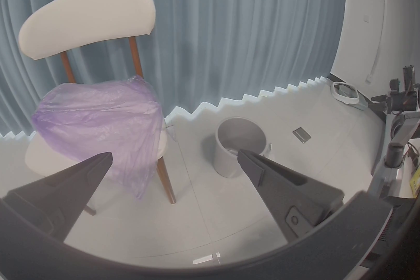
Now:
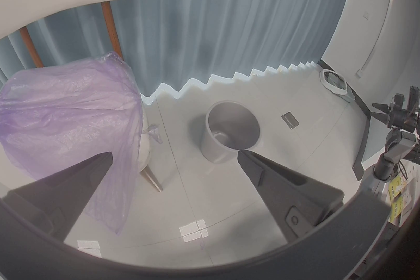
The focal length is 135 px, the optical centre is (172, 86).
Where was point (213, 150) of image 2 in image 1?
[225, 164]
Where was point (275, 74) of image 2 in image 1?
[284, 93]
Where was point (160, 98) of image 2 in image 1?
[174, 119]
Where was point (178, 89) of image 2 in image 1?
[191, 112]
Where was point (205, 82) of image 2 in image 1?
[216, 104]
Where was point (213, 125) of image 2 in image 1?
[224, 141]
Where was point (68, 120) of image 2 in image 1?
[106, 119]
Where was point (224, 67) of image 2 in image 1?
[233, 89]
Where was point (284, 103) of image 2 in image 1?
[295, 119]
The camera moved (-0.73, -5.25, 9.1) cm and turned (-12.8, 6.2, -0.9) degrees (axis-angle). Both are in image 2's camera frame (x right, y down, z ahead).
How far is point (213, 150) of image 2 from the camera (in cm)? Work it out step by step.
Match in image 1: (225, 164)
Lens distortion: too large to triangulate
Depth by eye ≈ 48.4 cm
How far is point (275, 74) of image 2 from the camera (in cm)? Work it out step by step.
Match in image 1: (284, 93)
Lens distortion: too large to triangulate
Depth by eye ≈ 111.6 cm
